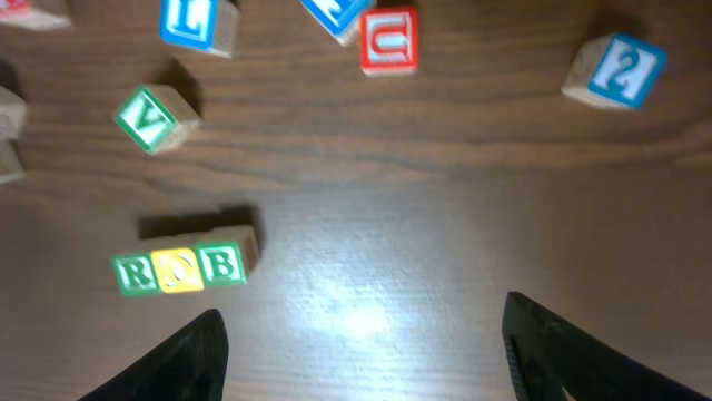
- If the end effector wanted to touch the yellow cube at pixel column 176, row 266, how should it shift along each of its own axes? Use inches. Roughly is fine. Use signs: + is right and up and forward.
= [-5, -3, 5]
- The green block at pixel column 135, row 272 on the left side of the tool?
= Yes
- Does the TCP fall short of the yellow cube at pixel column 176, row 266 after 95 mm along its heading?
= Yes
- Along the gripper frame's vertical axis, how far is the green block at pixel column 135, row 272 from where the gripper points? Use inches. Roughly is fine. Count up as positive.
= -3
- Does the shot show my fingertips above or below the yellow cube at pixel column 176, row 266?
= Below
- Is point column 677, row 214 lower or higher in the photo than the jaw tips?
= Higher
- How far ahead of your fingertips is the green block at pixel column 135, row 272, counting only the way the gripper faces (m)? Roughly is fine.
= 0.13
